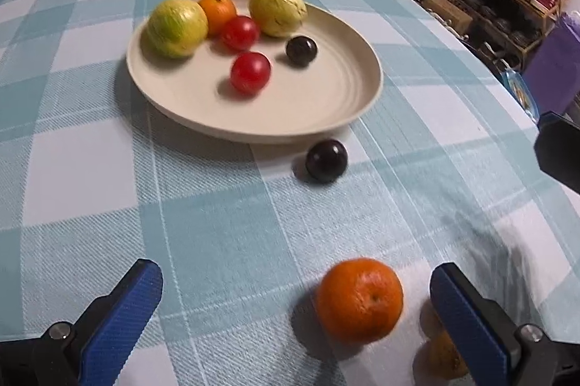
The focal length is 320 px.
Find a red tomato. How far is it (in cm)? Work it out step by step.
Pixel: (250, 69)
Edges: (232, 68), (269, 78)
Apparent size = sqrt((269 - 232)**2 + (78 - 68)**2) = 38 px
Real size ~ 2.6 cm
Depth = focal length * real size / apparent size = 320 * 2.6 / 38 = 21.9 cm
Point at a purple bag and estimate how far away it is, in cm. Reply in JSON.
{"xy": [559, 64], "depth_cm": 101.3}
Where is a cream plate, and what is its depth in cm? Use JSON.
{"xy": [320, 97], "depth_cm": 24.1}
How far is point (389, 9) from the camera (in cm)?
40.7
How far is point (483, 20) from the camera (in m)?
1.34
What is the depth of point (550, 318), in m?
0.17
